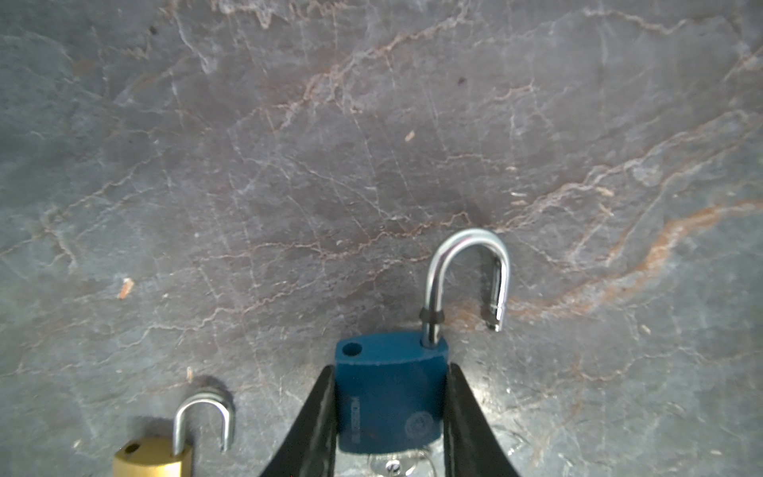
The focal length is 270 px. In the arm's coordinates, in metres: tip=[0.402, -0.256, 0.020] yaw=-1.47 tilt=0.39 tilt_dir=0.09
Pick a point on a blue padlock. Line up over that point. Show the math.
Blue padlock: at (390, 396)
Spot straight below the gripper: (384, 384)
Error right in the image ≈ 0.002 m
Error up in the image ≈ 0.007 m, after correcting for the viewing angle (in raw pixels, the point is below the landing spot)
Image right, in the arm's axes = (cos(yaw), sin(yaw)) = (cos(-1.47), sin(-1.47)) = (0.101, -0.995)
Image up, in the arm's axes = (-sin(yaw), cos(yaw)) = (0.995, 0.101)
Move = error right × image right + error up × image up = 0.002 × (0.101, -0.995) + 0.007 × (0.995, 0.101) = (0.007, -0.001) m
New position = tip + move = (0.402, -0.256) + (0.007, -0.001) = (0.409, -0.257) m
Distance to move = √(0.007² + (-0.001)²) = 0.007 m
Already lined up (within 0.02 m)? 0.007 < 0.02, so yes
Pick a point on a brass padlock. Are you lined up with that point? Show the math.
Brass padlock: at (153, 458)
Spot straight below the gripper: (384, 384)
Error right in the image ≈ -0.086 m
Error up in the image ≈ -0.028 m
Image right, in the arm's axes = (cos(yaw), sin(yaw)) = (cos(-1.47), sin(-1.47)) = (0.101, -0.995)
Image up, in the arm's axes = (-sin(yaw), cos(yaw)) = (0.995, 0.101)
Move = error right × image right + error up × image up = -0.086 × (0.101, -0.995) + (-0.028) × (0.995, 0.101) = (-0.037, 0.083) m
New position = tip + move = (0.402, -0.256) + (-0.037, 0.083) = (0.365, -0.173) m
Distance to move = √((-0.037)² + 0.083²) = 0.091 m
Lined up (within 0.02 m)? 0.091 ≥ 0.02, so no
